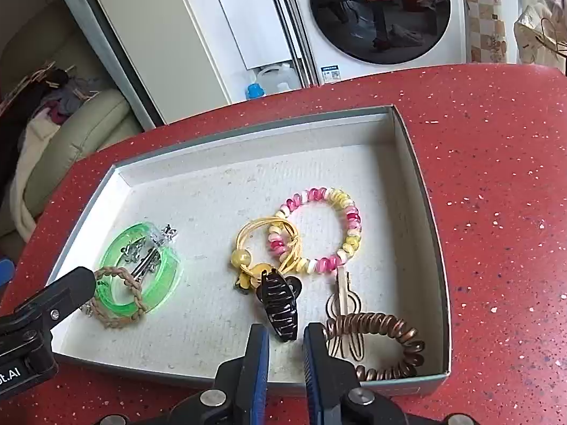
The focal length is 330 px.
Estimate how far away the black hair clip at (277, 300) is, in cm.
18.5
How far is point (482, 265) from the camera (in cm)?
17.5
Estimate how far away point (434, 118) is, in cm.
26.9
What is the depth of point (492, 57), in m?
0.93
